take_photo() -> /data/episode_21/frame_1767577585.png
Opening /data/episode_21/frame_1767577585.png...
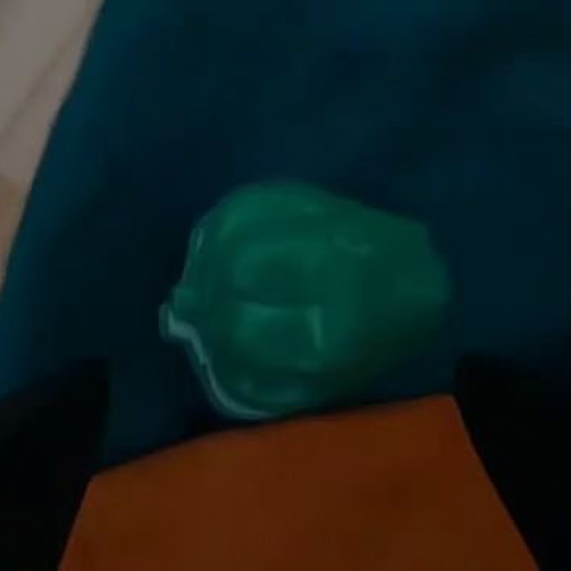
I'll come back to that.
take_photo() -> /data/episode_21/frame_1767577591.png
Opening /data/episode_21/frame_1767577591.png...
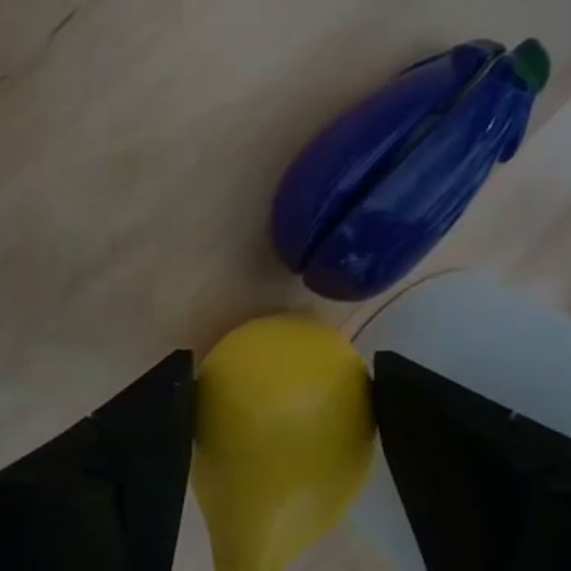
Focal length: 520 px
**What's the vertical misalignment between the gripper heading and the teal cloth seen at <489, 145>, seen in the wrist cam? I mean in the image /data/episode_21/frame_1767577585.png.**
Up: 0.046 m.

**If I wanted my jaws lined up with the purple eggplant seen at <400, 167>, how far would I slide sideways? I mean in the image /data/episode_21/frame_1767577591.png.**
Right: 0.020 m.

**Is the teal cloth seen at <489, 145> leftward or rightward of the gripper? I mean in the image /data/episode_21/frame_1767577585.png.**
Right.

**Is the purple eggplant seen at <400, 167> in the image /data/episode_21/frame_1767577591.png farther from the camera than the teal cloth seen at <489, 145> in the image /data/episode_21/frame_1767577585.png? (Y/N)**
N.

